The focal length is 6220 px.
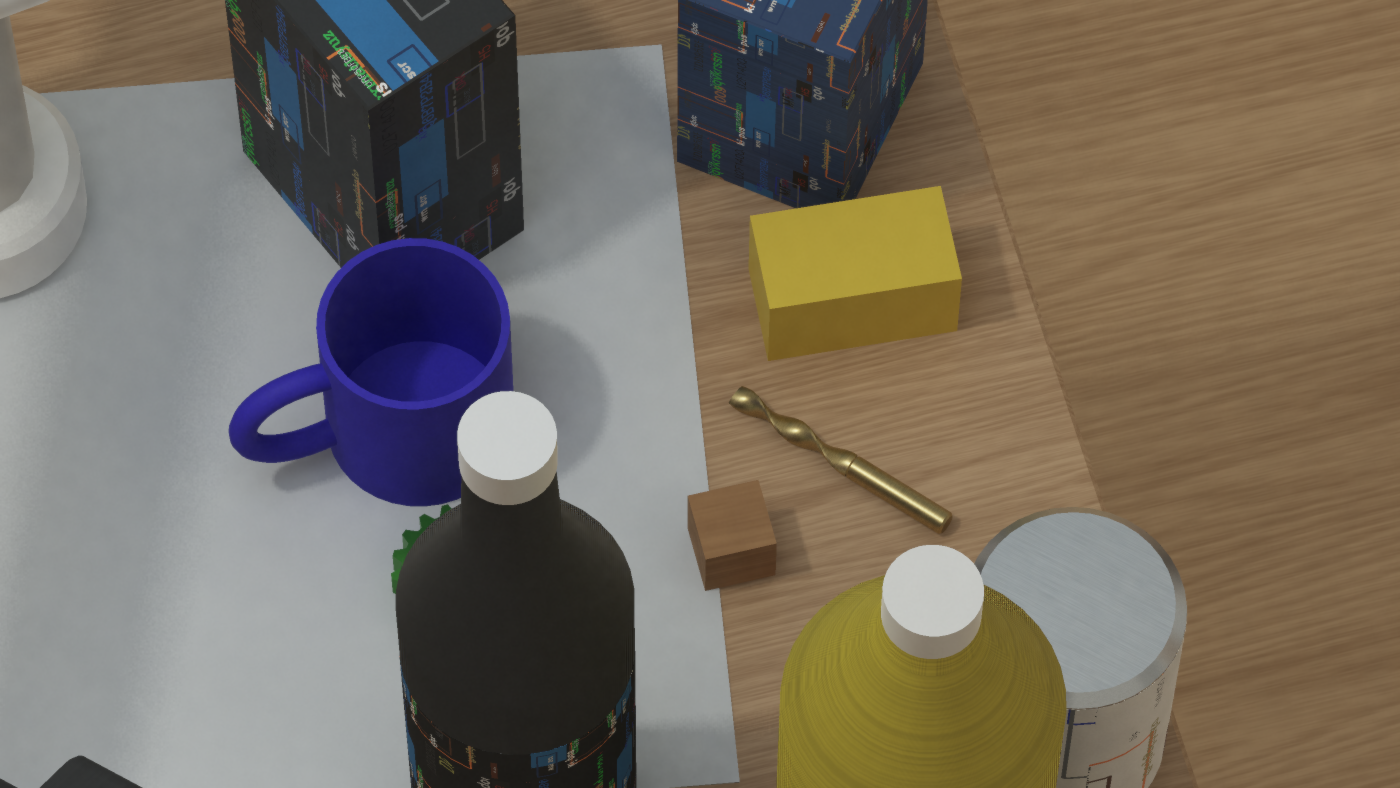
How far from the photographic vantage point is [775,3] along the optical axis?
215.2 cm

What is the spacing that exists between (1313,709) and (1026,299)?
0.842m

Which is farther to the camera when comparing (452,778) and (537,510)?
(452,778)

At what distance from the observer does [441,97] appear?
2.120 meters

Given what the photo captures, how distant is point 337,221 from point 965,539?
0.249 metres

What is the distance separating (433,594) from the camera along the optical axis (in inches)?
76.56

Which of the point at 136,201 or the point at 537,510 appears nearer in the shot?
the point at 537,510

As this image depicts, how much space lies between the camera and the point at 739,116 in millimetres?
2209

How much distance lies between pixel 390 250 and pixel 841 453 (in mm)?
178

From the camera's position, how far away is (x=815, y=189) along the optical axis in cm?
223.1

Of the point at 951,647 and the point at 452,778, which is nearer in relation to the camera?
the point at 951,647

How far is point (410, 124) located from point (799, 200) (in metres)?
0.184

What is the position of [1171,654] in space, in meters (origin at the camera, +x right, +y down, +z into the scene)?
(0.156, 0.086, 2.052)

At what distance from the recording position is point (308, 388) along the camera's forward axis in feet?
7.028

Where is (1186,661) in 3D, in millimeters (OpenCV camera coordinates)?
(238, 131, 3046)

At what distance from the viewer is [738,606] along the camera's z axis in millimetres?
2178

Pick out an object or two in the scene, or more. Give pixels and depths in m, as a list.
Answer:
- can (1099, 634): 2.052 m
- mug (393, 371): 2.214 m

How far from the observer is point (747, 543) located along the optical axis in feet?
7.086
